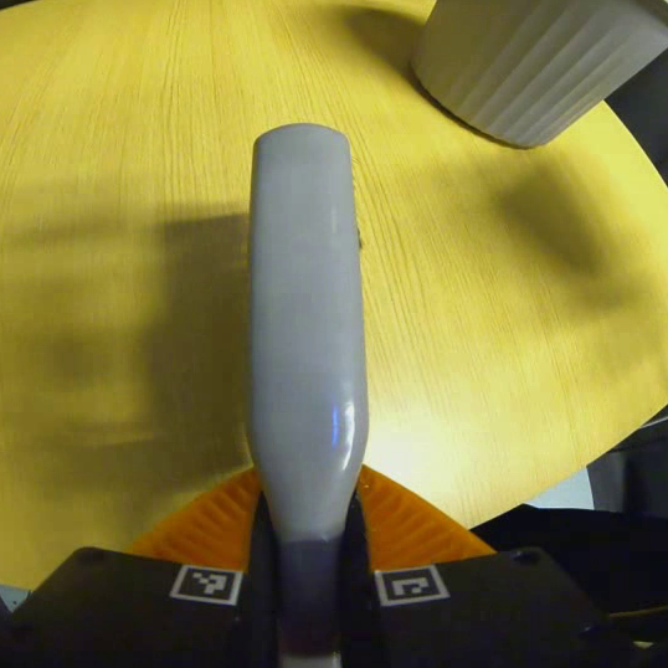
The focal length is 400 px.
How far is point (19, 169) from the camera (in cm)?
19.4
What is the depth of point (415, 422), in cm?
19.8
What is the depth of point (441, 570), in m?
0.063
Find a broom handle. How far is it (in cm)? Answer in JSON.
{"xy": [304, 333], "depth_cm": 9.9}
